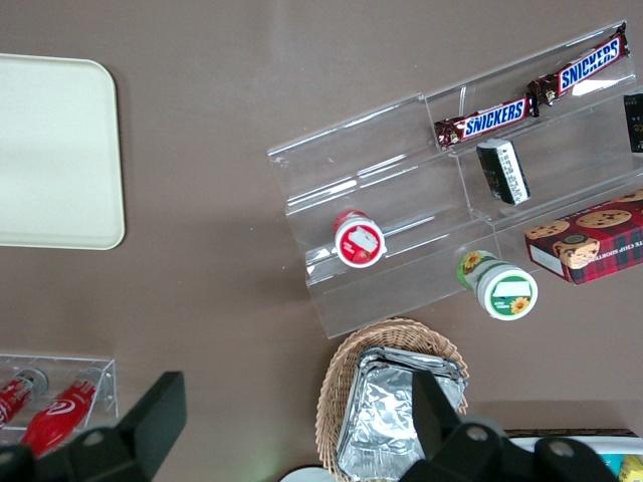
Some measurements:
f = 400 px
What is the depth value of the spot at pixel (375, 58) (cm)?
53.6 cm.
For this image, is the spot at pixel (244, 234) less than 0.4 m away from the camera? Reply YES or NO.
NO.
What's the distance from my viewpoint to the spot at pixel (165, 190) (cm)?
57.2 cm.
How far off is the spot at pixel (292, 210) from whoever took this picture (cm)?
57.8 cm.
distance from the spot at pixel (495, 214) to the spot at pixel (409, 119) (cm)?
18.1 cm.
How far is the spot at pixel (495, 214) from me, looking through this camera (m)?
0.566 m.
